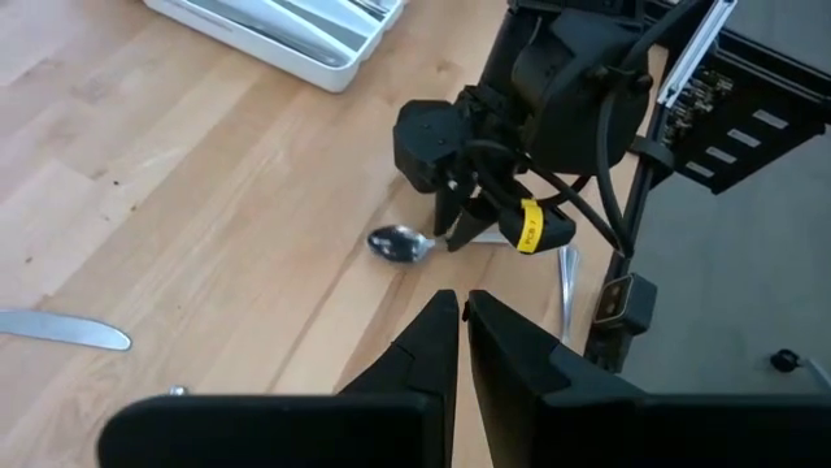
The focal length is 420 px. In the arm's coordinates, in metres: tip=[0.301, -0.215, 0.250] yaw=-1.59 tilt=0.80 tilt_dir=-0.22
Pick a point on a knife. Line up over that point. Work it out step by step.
Knife: pixel (33, 324)
Going straight down, the gripper lands at: (369, 392)
Error right in the image ≈ -0.262 m
Error up in the image ≈ 0.045 m
Image right, in the arm's axes = (cos(yaw), sin(yaw)) = (cos(-1.59), sin(-1.59)) = (-0.019, -1.000)
Image up, in the arm's axes = (-sin(yaw), cos(yaw)) = (1.000, -0.019)
Move = error right × image right + error up × image up = -0.262 × (-0.019, -1.000) + 0.045 × (1.000, -0.019) = (0.050, 0.261) m
Target = tip + move = (0.301, -0.215) + (0.050, 0.261) = (0.351, 0.046) m
Distance to move = √(0.050² + 0.261²) = 0.266 m
Lined up already (within 0.02 m)? 0.266 ≥ 0.02, so no
